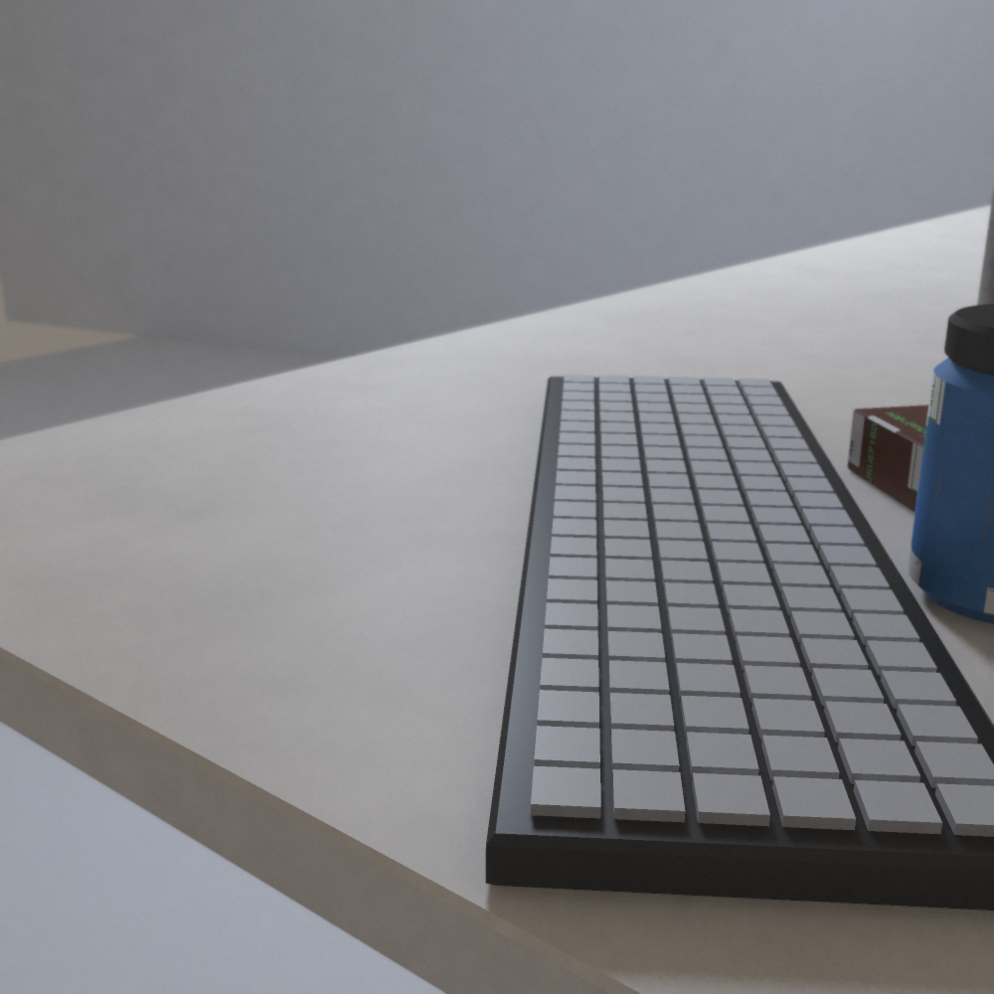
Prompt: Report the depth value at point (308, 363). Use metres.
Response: 4.76 m.

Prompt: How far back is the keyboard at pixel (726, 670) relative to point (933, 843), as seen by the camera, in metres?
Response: 0.07 m.

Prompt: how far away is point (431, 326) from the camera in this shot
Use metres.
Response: 4.62 m.

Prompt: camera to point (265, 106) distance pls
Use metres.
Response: 4.63 m.

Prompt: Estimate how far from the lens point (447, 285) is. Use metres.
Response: 4.54 m.

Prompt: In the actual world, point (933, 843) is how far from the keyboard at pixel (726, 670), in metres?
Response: 0.08 m.

